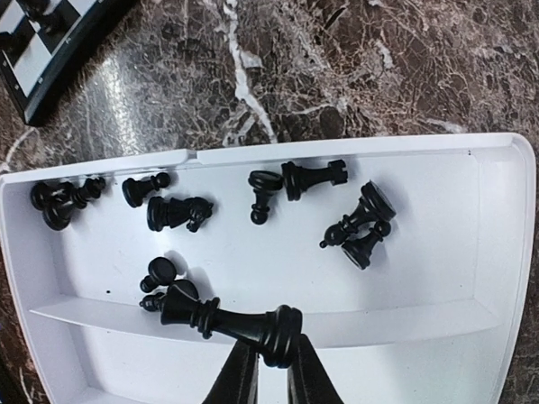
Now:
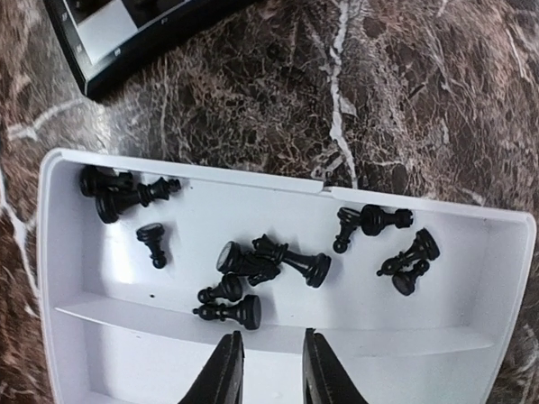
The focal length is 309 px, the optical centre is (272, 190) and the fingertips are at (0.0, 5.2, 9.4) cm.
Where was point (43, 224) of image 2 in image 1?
[4, 240]
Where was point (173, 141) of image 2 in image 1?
[98, 144]
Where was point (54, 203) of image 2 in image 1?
[9, 221]
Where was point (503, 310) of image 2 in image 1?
[507, 274]
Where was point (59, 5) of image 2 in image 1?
[0, 56]
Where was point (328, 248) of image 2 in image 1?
[247, 221]
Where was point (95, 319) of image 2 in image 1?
[64, 318]
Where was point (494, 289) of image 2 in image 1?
[493, 246]
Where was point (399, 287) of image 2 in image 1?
[352, 259]
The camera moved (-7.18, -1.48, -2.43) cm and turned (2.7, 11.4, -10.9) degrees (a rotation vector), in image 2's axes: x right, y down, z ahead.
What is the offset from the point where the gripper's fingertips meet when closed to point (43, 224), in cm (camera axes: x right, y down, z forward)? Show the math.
Match in image 1: (4, 240)
Lens distortion: too large to triangulate
Estimated depth: about 12.3 cm
Right of the camera: about -11.2 cm
Down from the camera: about 1.7 cm
Offset = (right, down, depth) - fingertips = (-11.2, 1.7, 12.3) - (0.0, 5.2, 9.4) = (-11.2, -3.5, 2.9) cm
Would the fingertips close on that exact spot? no
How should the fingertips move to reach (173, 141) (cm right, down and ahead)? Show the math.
Match in image 1: (98, 144)
Lens distortion: too large to triangulate
Estimated depth: about 16.6 cm
Right of the camera: about -5.5 cm
Down from the camera: about -2.7 cm
Offset = (right, down, depth) - fingertips = (-5.5, -2.7, 16.6) - (0.0, 5.2, 9.4) = (-5.5, -7.9, 7.2) cm
Would the fingertips close on that exact spot? no
